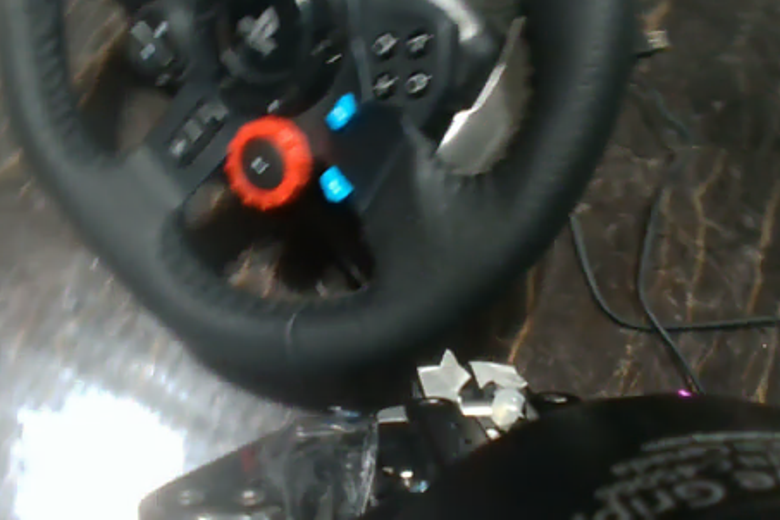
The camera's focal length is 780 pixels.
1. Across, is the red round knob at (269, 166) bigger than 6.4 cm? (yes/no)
No.
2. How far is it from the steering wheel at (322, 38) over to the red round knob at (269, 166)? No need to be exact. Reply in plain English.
In the real scene, the steering wheel at (322, 38) and the red round knob at (269, 166) are separated by 5 cm, point to point.
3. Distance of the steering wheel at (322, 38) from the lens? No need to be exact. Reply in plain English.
The z-distance from the camera to the steering wheel at (322, 38) is 30 cm.
